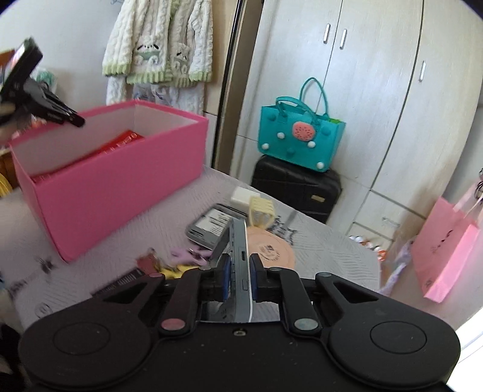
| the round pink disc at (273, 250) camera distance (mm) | 252 |
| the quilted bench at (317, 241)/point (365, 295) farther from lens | quilted bench at (317, 241) |
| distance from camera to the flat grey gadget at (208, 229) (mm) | 283 |
